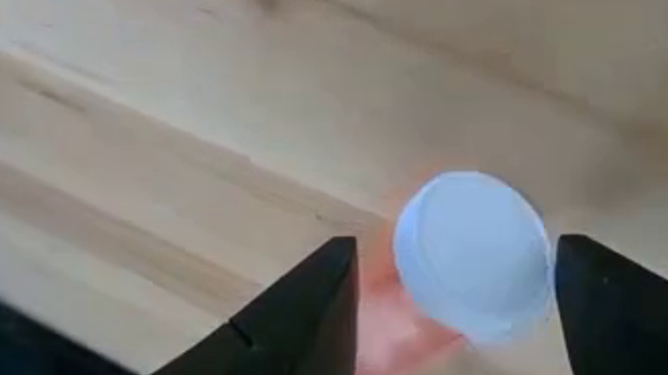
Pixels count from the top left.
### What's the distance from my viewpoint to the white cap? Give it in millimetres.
108 millimeters

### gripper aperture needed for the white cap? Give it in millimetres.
29 millimeters

